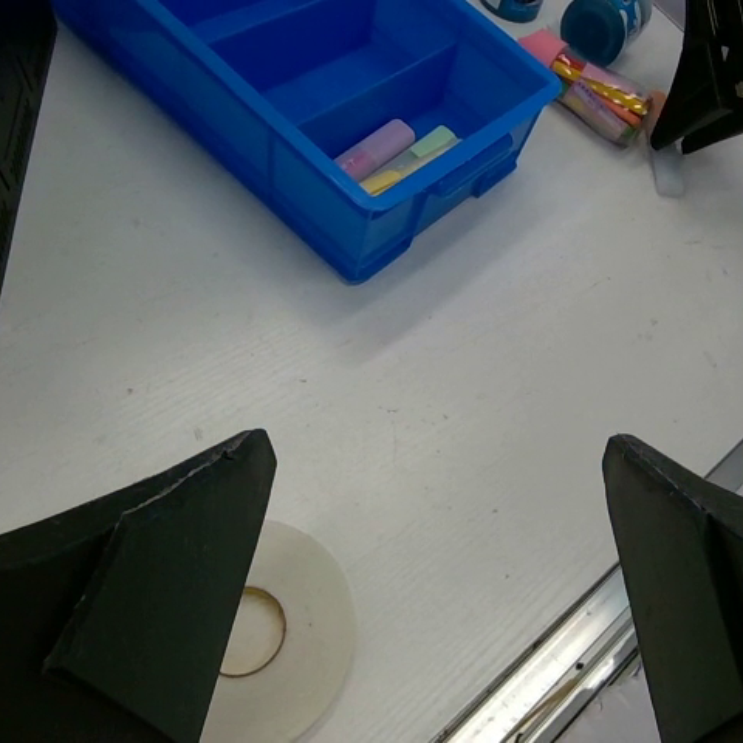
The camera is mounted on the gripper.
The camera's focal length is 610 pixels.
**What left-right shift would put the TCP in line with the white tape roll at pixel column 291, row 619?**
7.7 cm left to line up with the white tape roll at pixel column 291, row 619.

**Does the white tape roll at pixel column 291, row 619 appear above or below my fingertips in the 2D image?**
The white tape roll at pixel column 291, row 619 appears below the fingertips in the 2D image.

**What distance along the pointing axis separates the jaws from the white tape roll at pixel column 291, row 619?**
Something like 1.5 cm.

